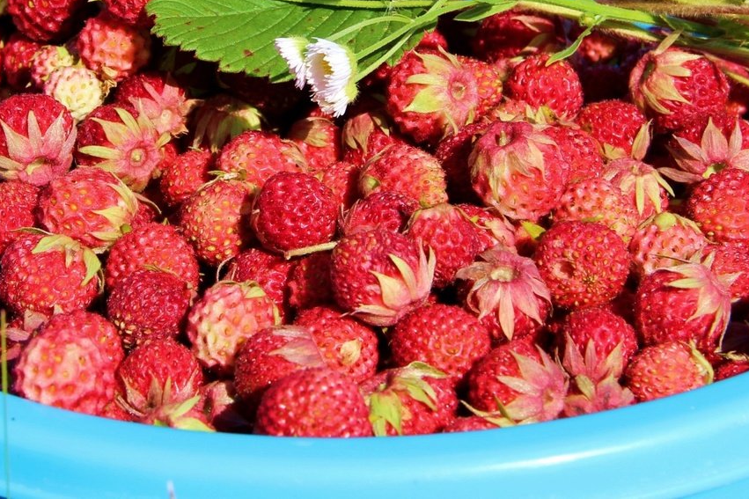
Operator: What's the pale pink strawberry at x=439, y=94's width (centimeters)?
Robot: 1.5 centimeters
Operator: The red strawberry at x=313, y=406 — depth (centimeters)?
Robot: 25.5 centimeters
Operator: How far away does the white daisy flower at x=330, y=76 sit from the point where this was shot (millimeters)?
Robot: 286 millimeters
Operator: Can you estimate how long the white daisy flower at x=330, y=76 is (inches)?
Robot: 0.5 inches
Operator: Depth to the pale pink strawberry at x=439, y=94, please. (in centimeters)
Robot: 31.0 centimeters
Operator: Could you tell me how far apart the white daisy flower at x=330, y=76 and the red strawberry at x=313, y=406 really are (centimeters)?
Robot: 5.4 centimeters
